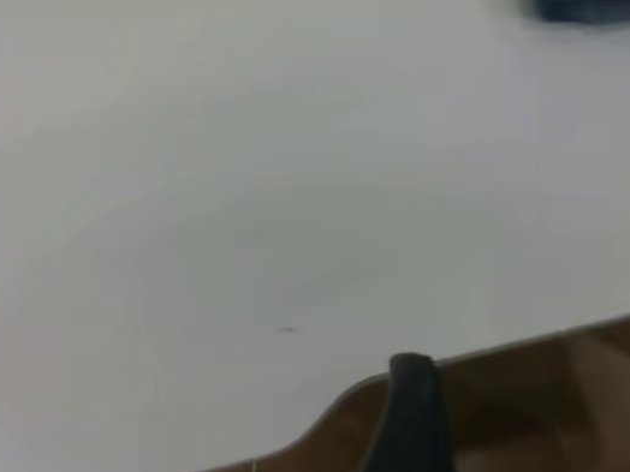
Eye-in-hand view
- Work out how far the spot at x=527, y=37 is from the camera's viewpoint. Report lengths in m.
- ~0.471 metres
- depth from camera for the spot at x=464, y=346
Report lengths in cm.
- ~38.8 centimetres
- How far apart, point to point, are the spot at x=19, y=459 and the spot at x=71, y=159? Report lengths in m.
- ~0.172 metres
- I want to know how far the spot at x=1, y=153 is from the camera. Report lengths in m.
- ~0.447 metres
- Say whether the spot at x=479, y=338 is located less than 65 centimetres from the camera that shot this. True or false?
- true
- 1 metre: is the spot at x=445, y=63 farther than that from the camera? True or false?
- false
